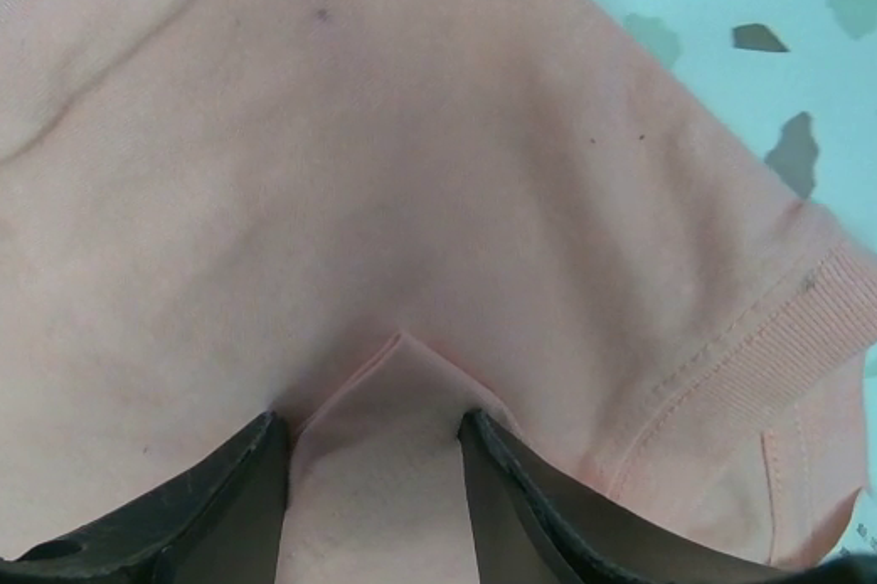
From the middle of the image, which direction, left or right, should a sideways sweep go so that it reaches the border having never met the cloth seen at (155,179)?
right

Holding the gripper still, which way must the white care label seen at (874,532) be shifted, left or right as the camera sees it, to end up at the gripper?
left

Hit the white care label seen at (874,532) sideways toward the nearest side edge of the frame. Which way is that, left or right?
right

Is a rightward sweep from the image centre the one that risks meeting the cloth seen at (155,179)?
no

